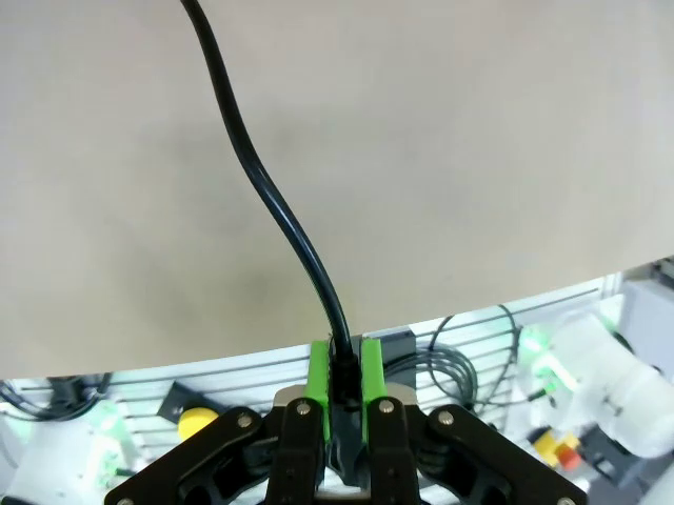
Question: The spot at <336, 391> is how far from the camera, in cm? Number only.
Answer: 13.5

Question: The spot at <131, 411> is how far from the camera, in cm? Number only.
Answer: 44.3

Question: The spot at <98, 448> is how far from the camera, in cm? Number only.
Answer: 41.5

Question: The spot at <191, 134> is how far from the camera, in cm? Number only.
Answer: 22.8

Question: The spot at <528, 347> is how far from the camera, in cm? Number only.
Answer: 51.7

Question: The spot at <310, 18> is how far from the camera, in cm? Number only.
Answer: 21.6

